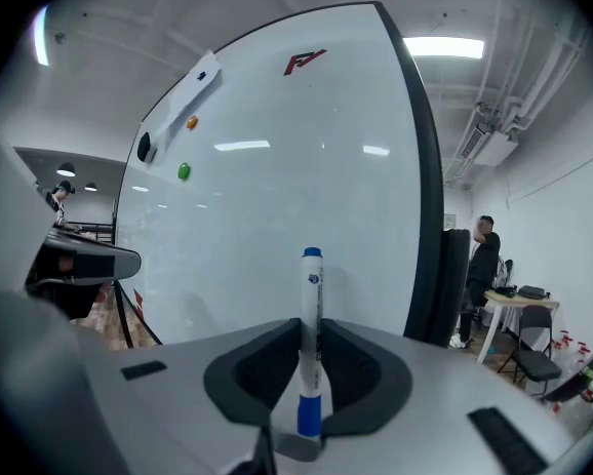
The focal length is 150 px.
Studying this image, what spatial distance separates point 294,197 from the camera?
0.502 feet

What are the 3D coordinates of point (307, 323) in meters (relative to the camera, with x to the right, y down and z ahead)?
(0.007, 0.064, 0.106)

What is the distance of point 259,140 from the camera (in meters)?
0.178

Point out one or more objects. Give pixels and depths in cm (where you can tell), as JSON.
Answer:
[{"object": "white whiteboard marker", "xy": [310, 340], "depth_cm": 10.2}, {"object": "person", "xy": [483, 278]}]

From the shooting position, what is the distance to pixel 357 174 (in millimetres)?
130

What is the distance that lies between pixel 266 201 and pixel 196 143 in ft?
0.723

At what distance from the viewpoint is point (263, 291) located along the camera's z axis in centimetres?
16.2

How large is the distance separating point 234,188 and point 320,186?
112mm

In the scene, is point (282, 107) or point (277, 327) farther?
point (282, 107)

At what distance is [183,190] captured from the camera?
0.243 metres

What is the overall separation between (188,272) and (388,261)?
276 mm

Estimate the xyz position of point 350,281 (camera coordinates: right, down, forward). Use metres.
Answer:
(0.047, 0.039, 0.127)

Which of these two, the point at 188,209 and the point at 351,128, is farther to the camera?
the point at 188,209

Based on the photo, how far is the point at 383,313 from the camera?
11.4cm

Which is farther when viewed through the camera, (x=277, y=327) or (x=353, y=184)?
(x=353, y=184)

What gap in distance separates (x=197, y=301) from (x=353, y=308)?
0.226m

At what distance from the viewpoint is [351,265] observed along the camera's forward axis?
12.8 centimetres

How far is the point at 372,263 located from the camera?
4.75 inches
